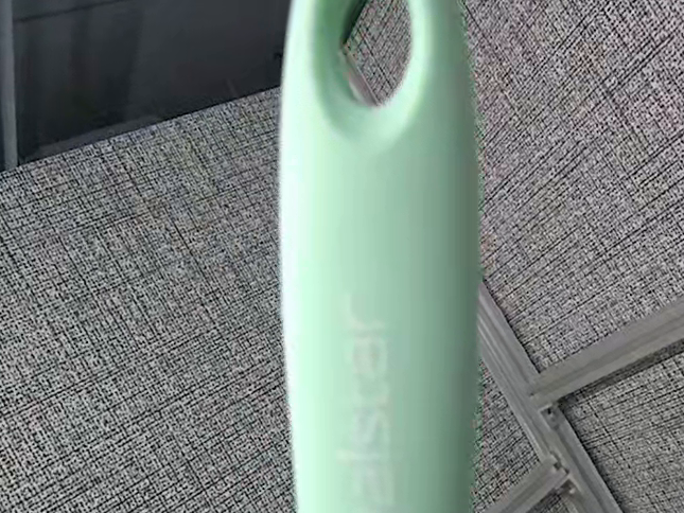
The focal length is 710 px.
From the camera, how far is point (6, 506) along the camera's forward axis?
0.645 meters

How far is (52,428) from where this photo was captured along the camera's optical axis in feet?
2.254

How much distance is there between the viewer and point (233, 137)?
908 millimetres

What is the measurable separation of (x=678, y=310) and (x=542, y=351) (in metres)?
0.232

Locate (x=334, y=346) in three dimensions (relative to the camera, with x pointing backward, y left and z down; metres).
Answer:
(-0.072, 0.001, 0.009)

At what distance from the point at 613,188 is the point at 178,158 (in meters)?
0.484

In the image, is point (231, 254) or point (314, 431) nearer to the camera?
point (314, 431)

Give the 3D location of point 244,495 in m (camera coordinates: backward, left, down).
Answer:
(-0.716, 0.098, 0.230)

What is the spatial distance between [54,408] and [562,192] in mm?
552

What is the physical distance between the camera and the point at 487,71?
0.807 meters

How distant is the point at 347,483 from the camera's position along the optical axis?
7.3 centimetres

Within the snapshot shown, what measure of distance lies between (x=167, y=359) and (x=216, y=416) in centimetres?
7.4

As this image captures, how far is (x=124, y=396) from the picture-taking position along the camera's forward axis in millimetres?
721

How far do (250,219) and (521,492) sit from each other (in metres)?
0.439

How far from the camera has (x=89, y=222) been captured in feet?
2.606

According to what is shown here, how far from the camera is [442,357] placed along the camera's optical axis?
7.1 cm

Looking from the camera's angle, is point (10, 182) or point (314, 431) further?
point (10, 182)

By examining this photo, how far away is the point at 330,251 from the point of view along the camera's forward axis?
0.072m

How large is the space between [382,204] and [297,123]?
1.3 cm

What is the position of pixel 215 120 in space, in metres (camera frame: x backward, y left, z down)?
(-0.909, 0.145, -0.144)
